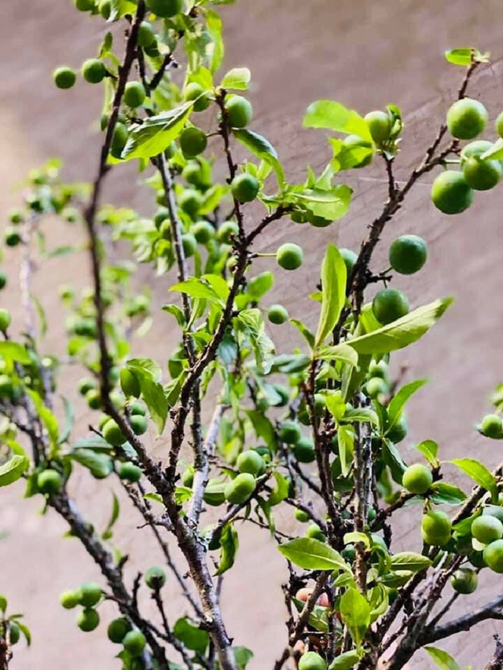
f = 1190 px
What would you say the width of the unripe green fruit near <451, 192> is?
12 mm.
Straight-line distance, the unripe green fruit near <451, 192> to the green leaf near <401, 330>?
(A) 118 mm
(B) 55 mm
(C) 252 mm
B
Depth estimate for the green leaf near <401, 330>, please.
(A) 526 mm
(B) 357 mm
B
